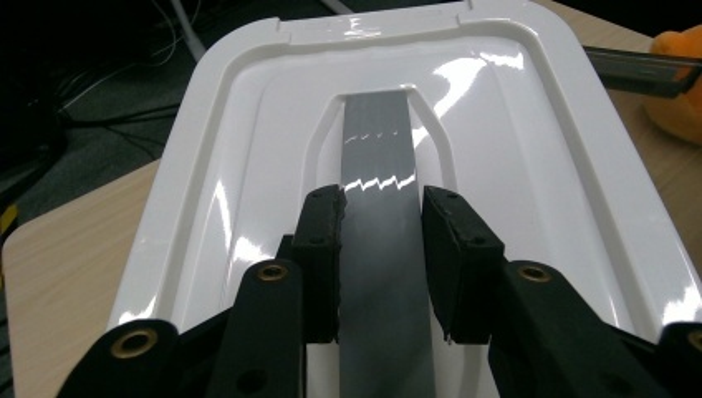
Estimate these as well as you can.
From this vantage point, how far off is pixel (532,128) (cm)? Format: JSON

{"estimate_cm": 14.1}

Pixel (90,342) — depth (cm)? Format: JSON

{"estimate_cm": 29.8}

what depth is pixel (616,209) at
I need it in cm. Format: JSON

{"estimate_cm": 10.5}

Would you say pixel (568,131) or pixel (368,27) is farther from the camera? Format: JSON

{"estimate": "pixel (368,27)"}

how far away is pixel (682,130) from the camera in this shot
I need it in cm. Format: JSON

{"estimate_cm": 35.0}

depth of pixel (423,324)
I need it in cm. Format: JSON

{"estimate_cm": 9.0}

